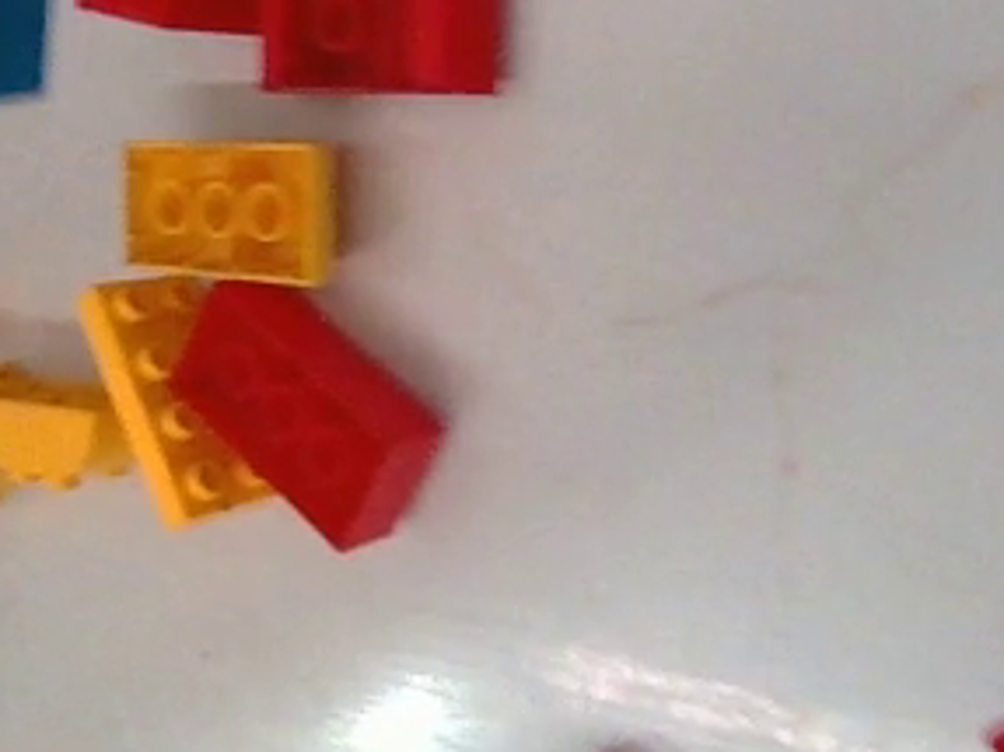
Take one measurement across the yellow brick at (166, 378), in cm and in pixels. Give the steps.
Actual size ≈ 6.0 cm
Edge pixels: (133, 280), (212, 512)
Apparent size = sqrt((212 - 133)^2 + (512 - 280)^2) = 245 px
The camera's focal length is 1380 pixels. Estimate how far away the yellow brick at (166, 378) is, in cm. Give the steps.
Distance from the camera = focal length * actual size / apparent size = 1380 * 6.0 / 245 = 33.8 cm
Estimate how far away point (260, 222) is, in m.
0.318
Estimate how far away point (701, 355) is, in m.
0.271
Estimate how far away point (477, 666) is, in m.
0.312
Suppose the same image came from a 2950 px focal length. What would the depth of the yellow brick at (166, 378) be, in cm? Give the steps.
Distance from the camera = focal length * actual size / apparent size = 2950 * 6.0 / 245 = 72.2 cm
